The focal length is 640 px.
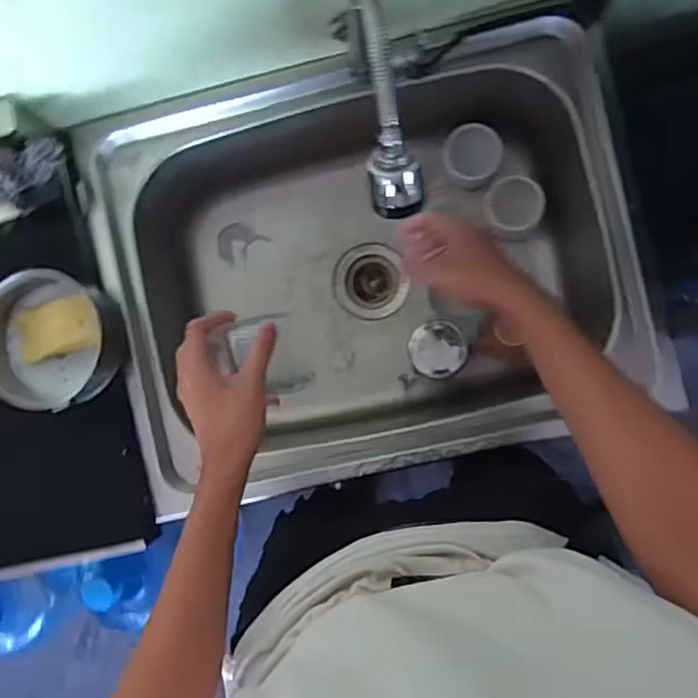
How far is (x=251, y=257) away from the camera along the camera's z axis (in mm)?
967

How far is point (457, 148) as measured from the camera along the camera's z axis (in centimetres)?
88.7

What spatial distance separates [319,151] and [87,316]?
0.402m

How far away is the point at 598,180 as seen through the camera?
0.745m

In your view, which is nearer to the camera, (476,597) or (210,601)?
(476,597)

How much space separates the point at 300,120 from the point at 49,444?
21.38 inches

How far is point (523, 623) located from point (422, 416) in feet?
1.877

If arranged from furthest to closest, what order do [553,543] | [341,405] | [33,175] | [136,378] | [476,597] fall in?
[341,405], [136,378], [33,175], [553,543], [476,597]

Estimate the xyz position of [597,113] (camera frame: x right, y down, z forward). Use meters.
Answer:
(0.284, -0.269, 0.745)

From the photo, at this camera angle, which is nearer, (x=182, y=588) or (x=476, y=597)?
(x=476, y=597)

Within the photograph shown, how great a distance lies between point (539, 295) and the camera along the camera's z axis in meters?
0.542

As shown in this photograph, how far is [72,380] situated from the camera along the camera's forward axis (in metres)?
0.733

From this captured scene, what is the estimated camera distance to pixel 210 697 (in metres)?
0.464

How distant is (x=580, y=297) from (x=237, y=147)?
50.5 cm

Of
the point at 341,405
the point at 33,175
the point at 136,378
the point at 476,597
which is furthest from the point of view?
the point at 341,405

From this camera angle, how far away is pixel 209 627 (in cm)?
48.6

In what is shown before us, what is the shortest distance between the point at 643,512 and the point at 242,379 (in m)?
0.326

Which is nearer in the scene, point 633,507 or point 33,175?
point 633,507

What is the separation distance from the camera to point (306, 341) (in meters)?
0.933

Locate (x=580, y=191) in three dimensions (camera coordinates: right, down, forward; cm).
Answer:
(27.6, -18.7, 77.4)

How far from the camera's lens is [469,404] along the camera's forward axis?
0.890 meters

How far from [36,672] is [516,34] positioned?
1.699 meters

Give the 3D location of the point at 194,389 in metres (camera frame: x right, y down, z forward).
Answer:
(-0.135, 0.035, 0.560)
